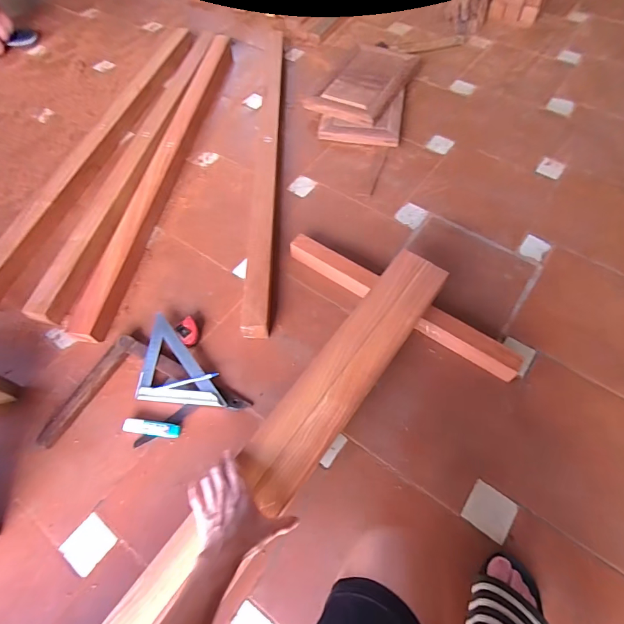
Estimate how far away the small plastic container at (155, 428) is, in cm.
73.7
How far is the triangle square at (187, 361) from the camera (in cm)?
78.7
